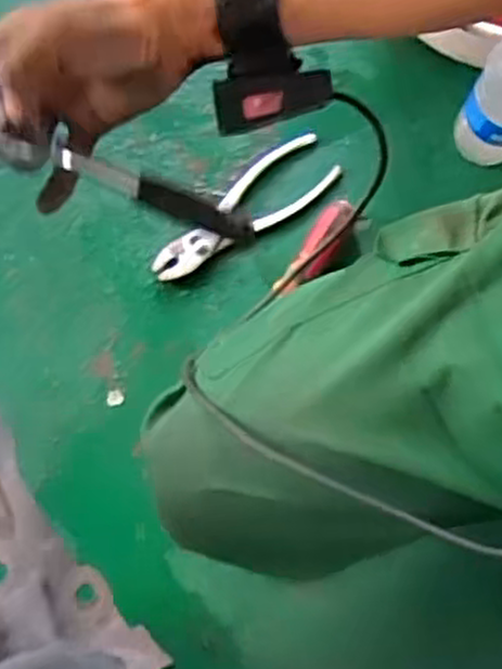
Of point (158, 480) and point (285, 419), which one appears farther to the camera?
point (158, 480)

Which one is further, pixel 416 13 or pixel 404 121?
pixel 404 121

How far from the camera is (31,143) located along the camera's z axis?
1.490 feet

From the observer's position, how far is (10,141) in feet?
1.477

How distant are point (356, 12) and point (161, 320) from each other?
0.380 m

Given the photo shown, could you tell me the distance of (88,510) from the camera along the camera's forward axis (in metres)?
0.718

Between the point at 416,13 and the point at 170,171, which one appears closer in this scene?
the point at 416,13

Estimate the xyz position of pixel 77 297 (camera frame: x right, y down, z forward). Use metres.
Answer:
(-0.158, -0.036, 0.766)

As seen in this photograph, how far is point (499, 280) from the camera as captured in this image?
444 millimetres

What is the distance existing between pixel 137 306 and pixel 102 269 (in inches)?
1.91

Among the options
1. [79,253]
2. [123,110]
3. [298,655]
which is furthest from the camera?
[79,253]

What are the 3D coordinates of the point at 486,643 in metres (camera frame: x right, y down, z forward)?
(0.192, 0.250, 0.690)

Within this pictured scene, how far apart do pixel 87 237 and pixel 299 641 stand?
0.397 m

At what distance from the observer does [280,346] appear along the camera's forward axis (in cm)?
49.7

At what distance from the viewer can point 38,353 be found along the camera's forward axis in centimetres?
75.3

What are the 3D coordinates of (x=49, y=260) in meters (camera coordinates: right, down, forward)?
(-0.185, -0.070, 0.770)

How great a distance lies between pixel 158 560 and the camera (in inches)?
27.95

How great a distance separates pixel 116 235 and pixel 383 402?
38.5cm

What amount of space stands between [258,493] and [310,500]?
0.099 ft

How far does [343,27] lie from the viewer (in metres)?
0.450

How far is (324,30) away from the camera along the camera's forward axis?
454mm

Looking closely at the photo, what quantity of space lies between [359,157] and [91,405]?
0.331m

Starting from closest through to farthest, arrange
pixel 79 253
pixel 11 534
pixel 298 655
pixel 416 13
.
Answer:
pixel 416 13
pixel 11 534
pixel 298 655
pixel 79 253
